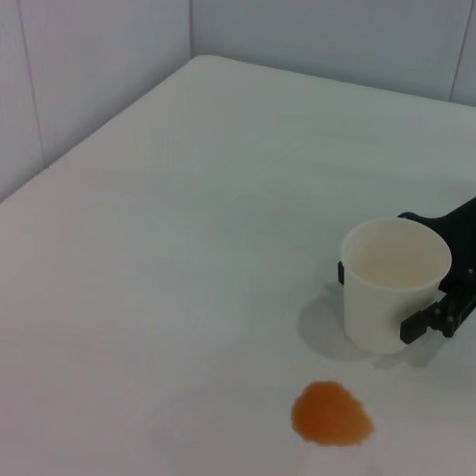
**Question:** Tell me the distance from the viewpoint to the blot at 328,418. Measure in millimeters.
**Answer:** Roughly 389 millimeters

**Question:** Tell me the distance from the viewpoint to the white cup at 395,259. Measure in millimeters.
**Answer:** Roughly 445 millimeters

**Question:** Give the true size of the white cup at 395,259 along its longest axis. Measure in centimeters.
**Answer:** Roughly 9.7 centimeters

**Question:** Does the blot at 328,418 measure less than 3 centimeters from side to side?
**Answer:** No

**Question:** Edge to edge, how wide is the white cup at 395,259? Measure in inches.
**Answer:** Roughly 2.6 inches

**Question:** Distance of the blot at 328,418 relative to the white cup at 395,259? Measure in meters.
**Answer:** Roughly 0.125 meters

